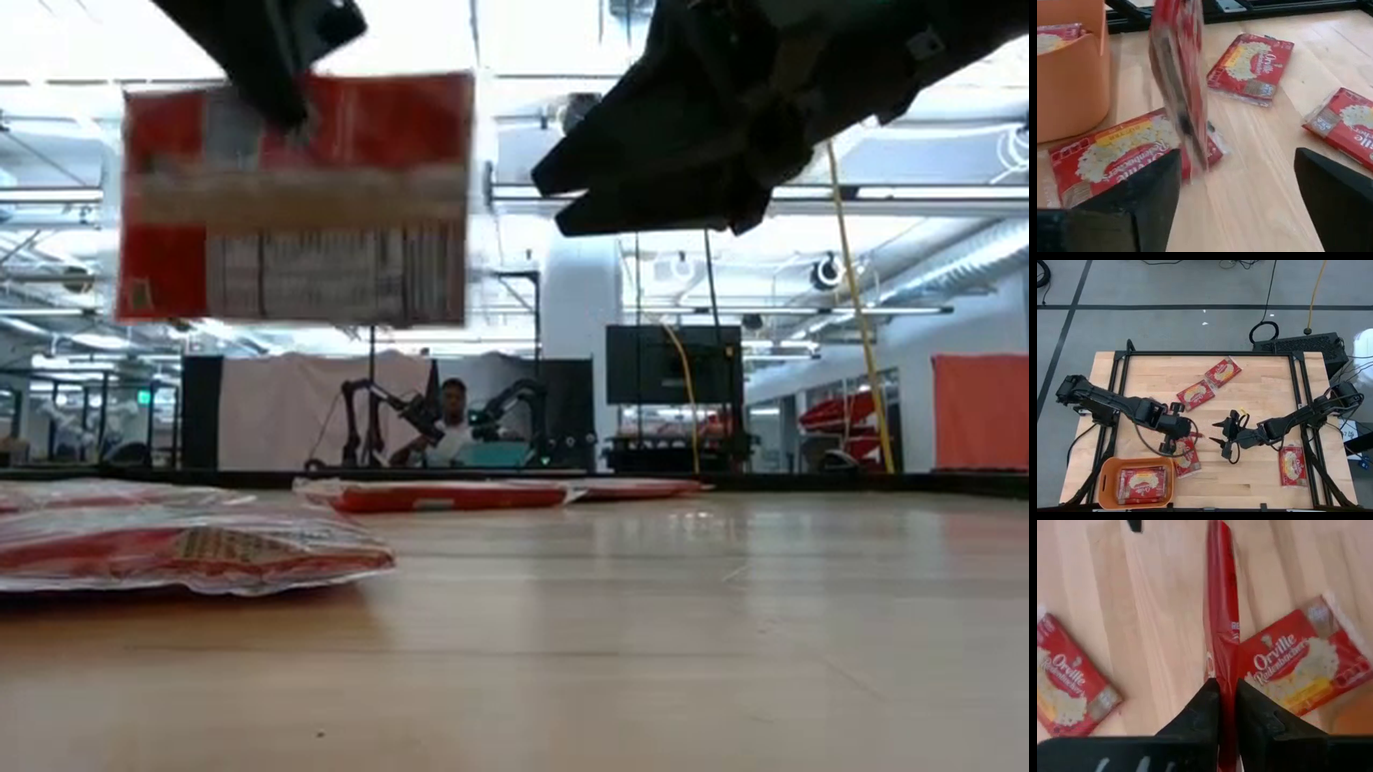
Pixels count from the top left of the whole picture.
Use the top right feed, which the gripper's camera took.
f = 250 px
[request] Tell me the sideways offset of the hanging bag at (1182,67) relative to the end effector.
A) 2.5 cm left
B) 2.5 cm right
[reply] A
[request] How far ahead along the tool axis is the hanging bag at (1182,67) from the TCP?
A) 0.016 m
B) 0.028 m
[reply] A
